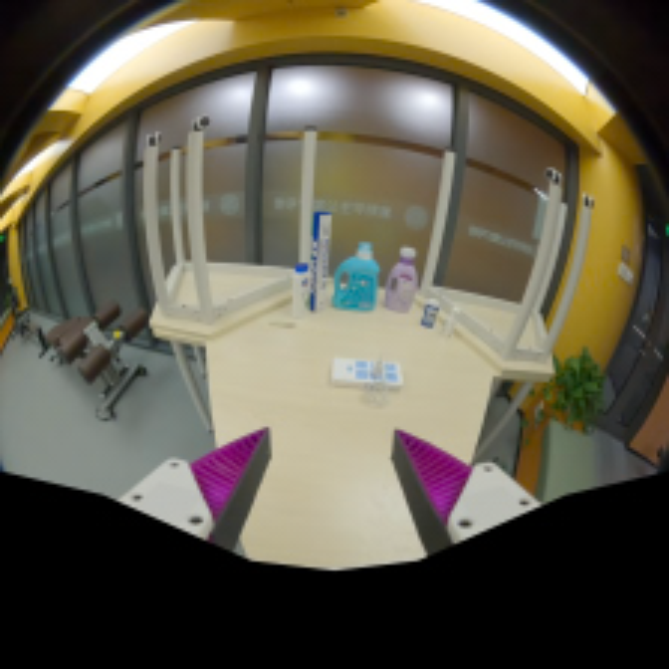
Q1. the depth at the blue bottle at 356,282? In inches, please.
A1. around 40.1 in

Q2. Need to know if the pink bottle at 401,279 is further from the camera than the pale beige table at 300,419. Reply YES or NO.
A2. YES

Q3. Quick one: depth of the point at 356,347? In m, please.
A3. around 0.877 m

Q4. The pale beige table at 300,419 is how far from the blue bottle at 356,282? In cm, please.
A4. around 60.4 cm

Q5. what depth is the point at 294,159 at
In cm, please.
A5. around 106.7 cm

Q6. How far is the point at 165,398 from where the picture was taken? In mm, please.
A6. around 1427 mm

